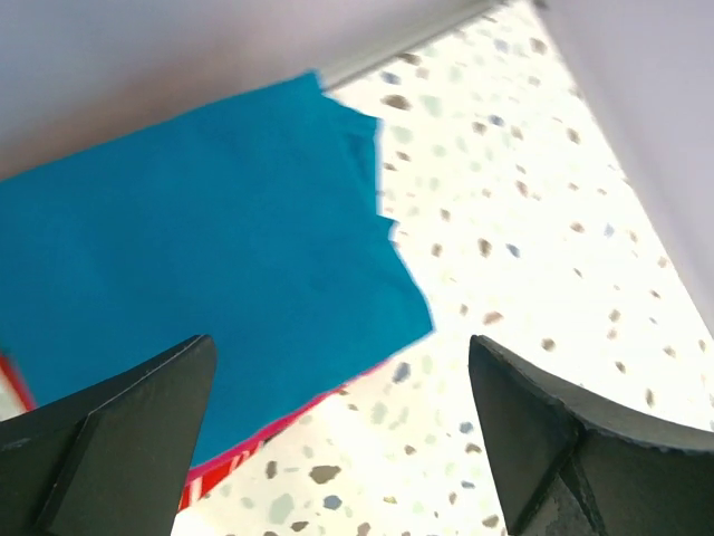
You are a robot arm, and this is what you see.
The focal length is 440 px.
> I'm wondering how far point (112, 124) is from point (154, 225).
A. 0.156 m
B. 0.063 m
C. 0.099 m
C.
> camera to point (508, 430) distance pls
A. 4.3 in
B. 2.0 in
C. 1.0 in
A.
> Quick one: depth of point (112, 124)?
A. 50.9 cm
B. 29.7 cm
B.
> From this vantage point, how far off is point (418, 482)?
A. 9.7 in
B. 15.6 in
B.
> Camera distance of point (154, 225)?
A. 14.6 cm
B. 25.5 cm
B.
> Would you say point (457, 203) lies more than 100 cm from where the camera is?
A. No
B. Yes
A.
